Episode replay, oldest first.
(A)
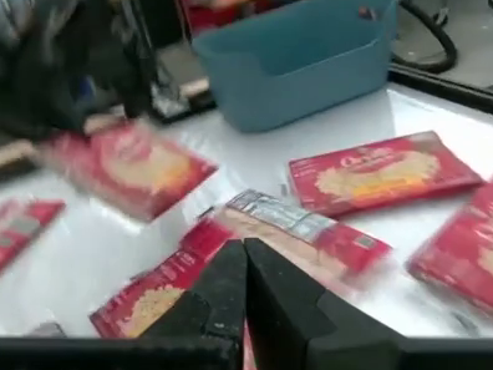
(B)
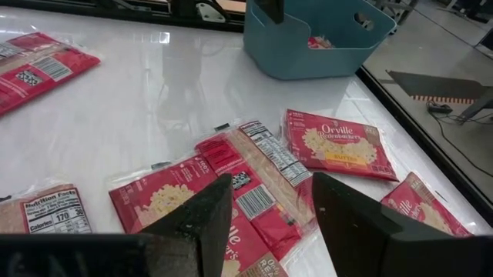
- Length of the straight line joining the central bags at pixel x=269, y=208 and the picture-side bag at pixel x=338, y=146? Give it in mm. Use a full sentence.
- Between the central bags at pixel x=269, y=208 and the picture-side bag at pixel x=338, y=146, the distance is 153 millimeters.
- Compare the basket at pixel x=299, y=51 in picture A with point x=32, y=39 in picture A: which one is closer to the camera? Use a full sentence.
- Between the basket at pixel x=299, y=51 in picture A and point x=32, y=39 in picture A, the one that comes first in depth is point x=32, y=39 in picture A.
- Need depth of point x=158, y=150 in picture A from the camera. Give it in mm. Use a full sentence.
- Measured from the camera, point x=158, y=150 in picture A is 338 millimeters away.
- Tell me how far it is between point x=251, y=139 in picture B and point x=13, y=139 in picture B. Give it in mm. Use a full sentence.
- A string stretched from point x=251, y=139 in picture B to point x=13, y=139 in picture B would measure 258 millimeters.
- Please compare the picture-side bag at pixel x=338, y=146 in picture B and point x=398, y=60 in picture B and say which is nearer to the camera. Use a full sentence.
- For the picture-side bag at pixel x=338, y=146 in picture B versus point x=398, y=60 in picture B, closer to the camera is the picture-side bag at pixel x=338, y=146 in picture B.
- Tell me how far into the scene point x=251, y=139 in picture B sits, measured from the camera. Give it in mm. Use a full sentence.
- Relative to the camera, point x=251, y=139 in picture B sits at a depth of 324 millimeters.
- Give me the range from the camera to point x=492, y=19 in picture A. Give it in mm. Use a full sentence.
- From the look of it, point x=492, y=19 in picture A is 3379 millimeters from the camera.
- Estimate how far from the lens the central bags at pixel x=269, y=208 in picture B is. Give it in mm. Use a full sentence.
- The central bags at pixel x=269, y=208 in picture B has a depth from the camera of 266 millimeters.
